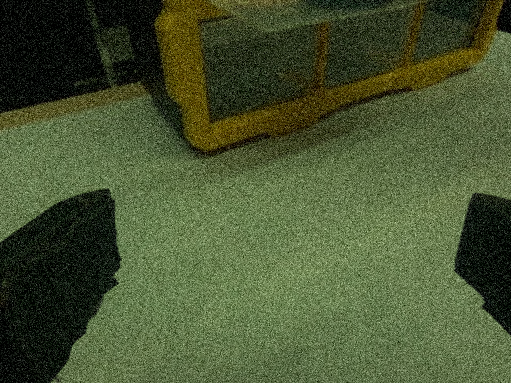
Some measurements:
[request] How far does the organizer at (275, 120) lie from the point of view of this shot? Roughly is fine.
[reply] About 0.31 m
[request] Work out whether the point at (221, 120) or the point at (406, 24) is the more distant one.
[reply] The point at (406, 24)
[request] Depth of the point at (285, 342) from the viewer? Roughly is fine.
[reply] About 0.17 m
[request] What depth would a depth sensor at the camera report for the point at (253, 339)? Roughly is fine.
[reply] About 0.18 m
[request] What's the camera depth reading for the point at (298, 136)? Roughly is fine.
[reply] About 0.32 m
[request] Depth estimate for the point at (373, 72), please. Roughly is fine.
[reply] About 0.36 m
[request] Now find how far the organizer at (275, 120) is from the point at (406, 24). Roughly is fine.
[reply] About 0.17 m
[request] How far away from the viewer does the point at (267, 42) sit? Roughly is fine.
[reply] About 0.28 m
